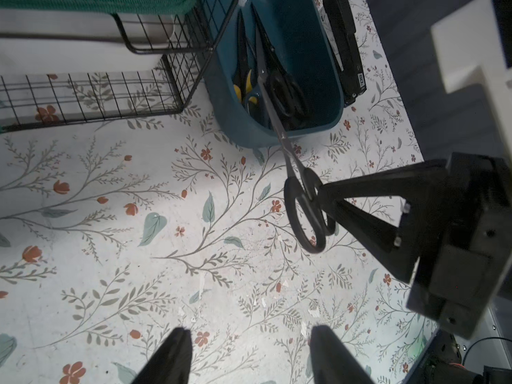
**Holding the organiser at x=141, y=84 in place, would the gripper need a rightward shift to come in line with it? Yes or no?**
no

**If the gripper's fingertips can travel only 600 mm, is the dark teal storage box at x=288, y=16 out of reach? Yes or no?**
no

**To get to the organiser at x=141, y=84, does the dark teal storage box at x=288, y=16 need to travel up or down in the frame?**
down

